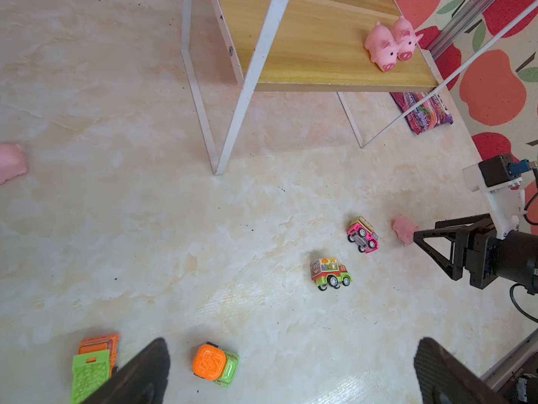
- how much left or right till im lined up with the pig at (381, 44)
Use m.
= 0.105 right
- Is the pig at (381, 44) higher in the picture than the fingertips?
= yes
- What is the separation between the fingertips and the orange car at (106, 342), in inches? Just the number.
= 8.9
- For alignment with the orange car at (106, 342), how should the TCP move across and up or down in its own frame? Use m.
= 0.167 left, then 0.120 down
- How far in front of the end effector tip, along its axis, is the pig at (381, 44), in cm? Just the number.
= 27.5
